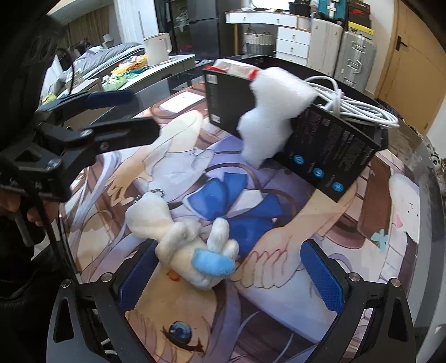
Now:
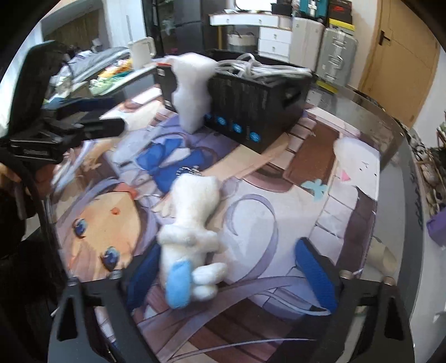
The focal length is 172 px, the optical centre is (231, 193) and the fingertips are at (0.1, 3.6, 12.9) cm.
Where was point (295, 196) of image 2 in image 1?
[367, 251]
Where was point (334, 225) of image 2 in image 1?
[391, 275]
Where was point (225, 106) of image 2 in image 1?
[309, 145]
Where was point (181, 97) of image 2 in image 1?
[256, 123]
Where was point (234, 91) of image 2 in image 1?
[330, 134]
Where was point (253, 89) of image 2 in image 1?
[358, 142]
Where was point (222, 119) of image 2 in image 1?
[300, 158]
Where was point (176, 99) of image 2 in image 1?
[245, 123]
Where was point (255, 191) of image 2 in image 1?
[337, 250]
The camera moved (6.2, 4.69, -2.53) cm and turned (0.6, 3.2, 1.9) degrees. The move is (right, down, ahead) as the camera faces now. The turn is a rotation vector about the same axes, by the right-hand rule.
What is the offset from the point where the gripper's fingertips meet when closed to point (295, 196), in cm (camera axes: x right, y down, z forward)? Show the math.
In image 1: (367, 251)
Lens distortion: too large to triangulate
Depth ~ 14.3 cm
Right of the camera ~ 5.6 cm
Down from the camera ~ 0.2 cm
From the fingertips = (right, down, depth) - fingertips = (5.6, 0.2, 14.3) - (0.1, 3.6, 12.9) = (5.5, -3.4, 1.4) cm
Would closing now pinch that exact spot? no
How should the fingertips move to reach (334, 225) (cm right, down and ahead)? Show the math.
In image 1: (391, 275)
Lens distortion: too large to triangulate
Depth ~ 12.7 cm
Right of the camera ~ 9.0 cm
Down from the camera ~ 2.8 cm
From the fingertips = (right, down, depth) - fingertips = (9.0, 2.8, 12.7) - (0.1, 3.6, 12.9) = (8.9, -0.8, -0.2) cm
Would closing now pinch that exact spot? no
